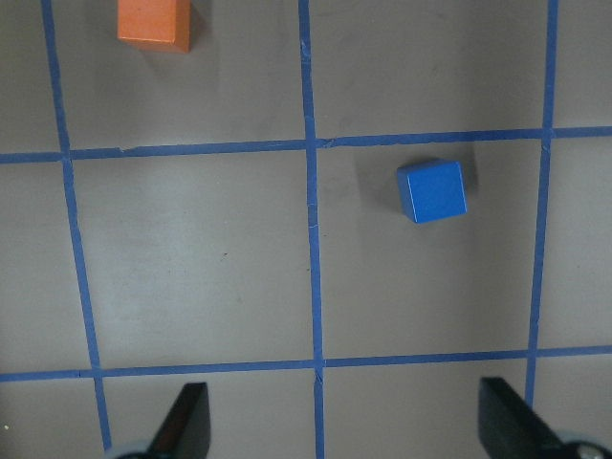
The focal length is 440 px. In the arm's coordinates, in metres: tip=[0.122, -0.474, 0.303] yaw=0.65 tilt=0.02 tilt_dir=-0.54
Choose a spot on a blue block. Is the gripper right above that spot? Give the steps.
Blue block: at (432, 193)
Where the gripper would land: (317, 245)
Offset right in the image ≈ 0.105 m
Offset up in the image ≈ 0.055 m
Image right, in the arm's axes = (cos(yaw), sin(yaw)) = (cos(0.65), sin(0.65)) = (0.796, 0.605)
Image up, in the arm's axes = (-sin(yaw), cos(yaw)) = (-0.605, 0.796)
Move = offset right · image right + offset up · image up = 0.105 · (0.796, 0.605) + 0.055 · (-0.605, 0.796) = (0.050, 0.107) m
Goal = tip + move = (0.122, -0.474) + (0.050, 0.107) = (0.172, -0.367) m
Length of the move = √(0.050² + 0.107²) = 0.118 m
Lined up (within 0.02 m)? 0.118 ≥ 0.02, so no
